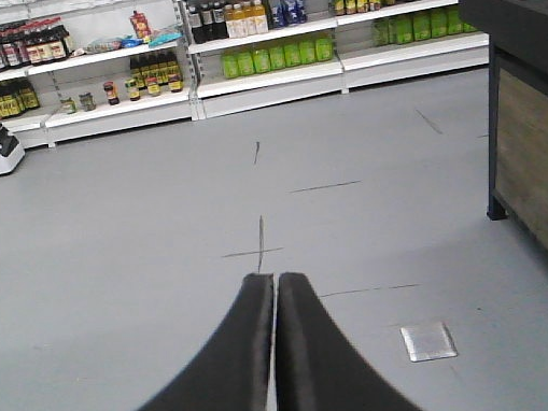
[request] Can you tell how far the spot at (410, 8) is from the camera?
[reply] 3.094m.
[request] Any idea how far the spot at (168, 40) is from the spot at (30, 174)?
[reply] 1.094m.
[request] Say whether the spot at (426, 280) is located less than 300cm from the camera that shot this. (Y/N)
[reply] Y.
